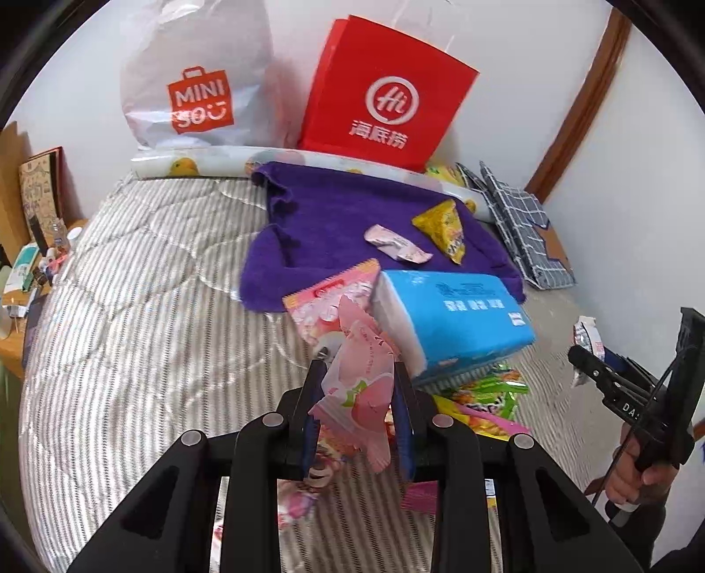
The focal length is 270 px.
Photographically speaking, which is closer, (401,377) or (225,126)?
(401,377)

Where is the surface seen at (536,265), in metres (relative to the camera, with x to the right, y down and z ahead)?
(0.325, -0.064, 0.415)

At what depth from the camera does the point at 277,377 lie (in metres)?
0.19

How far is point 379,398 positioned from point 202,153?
36.0 centimetres

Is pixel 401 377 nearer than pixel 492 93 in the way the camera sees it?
Yes

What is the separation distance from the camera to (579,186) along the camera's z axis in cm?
53.3

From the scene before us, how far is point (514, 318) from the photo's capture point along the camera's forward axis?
0.23 metres

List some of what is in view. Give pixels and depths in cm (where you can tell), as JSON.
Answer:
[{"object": "striped bedspread", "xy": [132, 309], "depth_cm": 17.0}, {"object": "cluttered wooden side table", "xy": [27, 282]}, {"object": "pink peach-print snack packet", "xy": [359, 388], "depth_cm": 10.8}]

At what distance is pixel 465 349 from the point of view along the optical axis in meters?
0.19

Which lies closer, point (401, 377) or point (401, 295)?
point (401, 377)

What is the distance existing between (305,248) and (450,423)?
0.24m

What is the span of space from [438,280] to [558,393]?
0.816ft

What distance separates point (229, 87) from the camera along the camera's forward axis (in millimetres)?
236

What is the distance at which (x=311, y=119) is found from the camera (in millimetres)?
346

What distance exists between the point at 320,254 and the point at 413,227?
167 mm

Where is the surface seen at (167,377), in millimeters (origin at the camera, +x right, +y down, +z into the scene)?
(-136, 55, 154)

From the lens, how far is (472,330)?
20.0cm

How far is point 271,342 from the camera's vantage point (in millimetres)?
204
